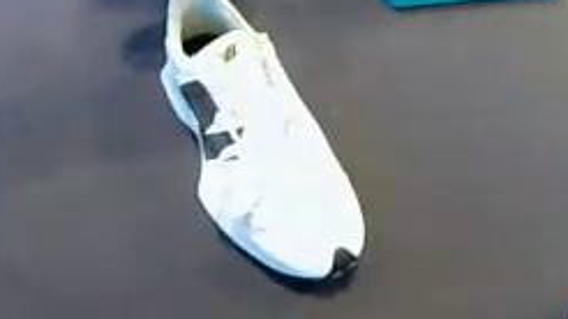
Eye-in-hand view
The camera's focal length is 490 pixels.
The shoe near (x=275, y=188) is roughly 96 millimetres across.
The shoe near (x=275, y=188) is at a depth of 360 millimetres.
